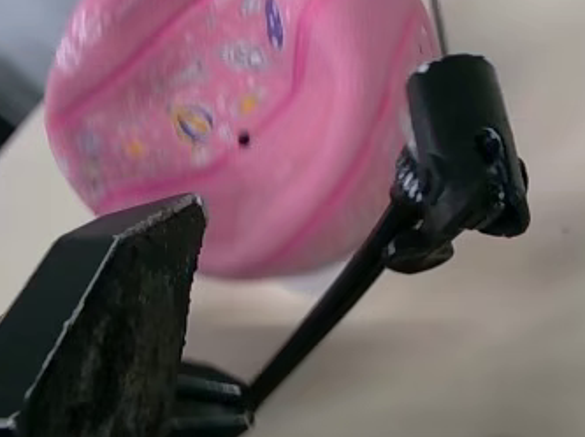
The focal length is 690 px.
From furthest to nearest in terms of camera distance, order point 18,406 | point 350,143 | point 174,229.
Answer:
point 350,143, point 174,229, point 18,406

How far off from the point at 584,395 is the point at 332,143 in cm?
12.4

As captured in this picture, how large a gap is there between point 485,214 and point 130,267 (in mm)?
81

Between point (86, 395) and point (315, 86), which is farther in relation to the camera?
point (315, 86)

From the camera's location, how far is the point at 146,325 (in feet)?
0.267

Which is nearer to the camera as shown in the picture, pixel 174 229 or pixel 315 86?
pixel 174 229

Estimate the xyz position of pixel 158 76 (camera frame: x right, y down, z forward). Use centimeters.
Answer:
(-5.8, -6.3, 31.0)

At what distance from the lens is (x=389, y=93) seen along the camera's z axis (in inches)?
10.26

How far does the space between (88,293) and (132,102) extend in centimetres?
25.4

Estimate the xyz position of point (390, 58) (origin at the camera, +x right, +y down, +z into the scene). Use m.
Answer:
(0.038, -0.061, 0.259)

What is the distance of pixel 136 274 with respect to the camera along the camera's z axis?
0.079m

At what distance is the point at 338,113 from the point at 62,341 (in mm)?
204

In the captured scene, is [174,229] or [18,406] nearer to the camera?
[18,406]

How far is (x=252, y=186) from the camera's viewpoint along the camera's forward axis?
289 mm

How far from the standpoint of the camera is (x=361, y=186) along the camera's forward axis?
10.68 inches

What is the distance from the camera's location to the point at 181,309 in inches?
3.67

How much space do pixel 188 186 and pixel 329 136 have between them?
0.240 ft

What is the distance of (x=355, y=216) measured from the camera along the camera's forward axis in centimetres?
28.2

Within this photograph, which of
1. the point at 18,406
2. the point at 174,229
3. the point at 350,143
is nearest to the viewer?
the point at 18,406

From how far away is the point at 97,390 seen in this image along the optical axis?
0.229 ft

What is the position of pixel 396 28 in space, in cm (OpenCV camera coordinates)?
(4.0, -7.4, 26.1)

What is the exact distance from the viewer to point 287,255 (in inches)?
11.10
